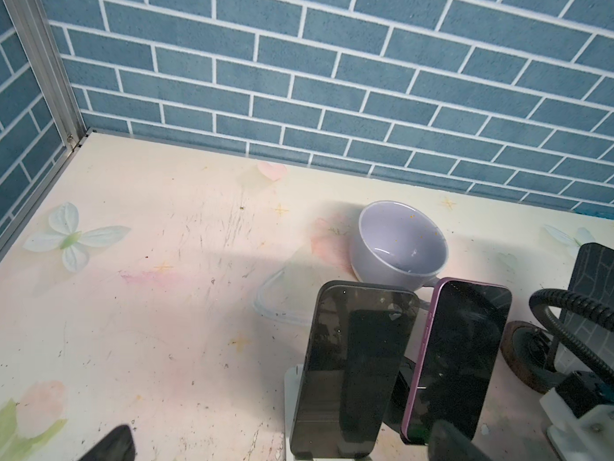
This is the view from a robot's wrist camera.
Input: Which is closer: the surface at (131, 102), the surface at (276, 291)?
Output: The surface at (276, 291) is nearer.
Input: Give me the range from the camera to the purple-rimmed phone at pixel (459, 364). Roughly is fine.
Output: The depth is 0.27 m.
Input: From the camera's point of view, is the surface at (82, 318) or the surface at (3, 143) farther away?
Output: The surface at (3, 143) is further.
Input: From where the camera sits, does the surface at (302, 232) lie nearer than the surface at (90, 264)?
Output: No
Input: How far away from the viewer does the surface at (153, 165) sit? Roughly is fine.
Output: Roughly 0.48 m from the viewpoint.
